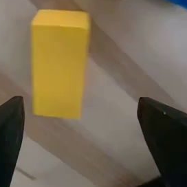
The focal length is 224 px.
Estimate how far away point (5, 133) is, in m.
0.08
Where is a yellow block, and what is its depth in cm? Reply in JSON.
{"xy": [60, 63], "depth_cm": 12.5}
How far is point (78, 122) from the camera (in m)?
0.18
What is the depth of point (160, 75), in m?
0.15
